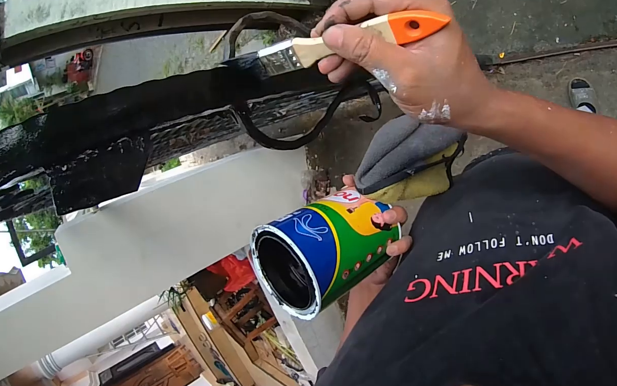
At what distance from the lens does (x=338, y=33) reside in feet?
0.565

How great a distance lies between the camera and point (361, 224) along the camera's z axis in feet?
0.970

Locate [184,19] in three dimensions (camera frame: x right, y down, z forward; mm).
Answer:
(-620, -807, 1252)

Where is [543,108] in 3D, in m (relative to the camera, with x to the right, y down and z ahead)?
(0.166, -0.059, 0.172)

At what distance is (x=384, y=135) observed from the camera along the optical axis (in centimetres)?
35.5

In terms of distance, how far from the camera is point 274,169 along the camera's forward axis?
5.515ft

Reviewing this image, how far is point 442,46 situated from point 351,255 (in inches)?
7.52

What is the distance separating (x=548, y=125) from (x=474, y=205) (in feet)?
0.417

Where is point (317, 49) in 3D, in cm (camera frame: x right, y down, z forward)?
(0.4, -9.8, 20.1)

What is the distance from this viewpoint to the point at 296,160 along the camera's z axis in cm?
173.0

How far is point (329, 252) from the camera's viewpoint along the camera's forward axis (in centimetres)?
26.7

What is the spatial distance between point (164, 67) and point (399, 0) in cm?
491.7

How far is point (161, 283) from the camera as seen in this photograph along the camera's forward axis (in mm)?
1433

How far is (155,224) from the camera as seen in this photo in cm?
134.4

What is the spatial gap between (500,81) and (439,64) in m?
1.254

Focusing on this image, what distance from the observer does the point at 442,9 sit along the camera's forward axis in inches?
6.02
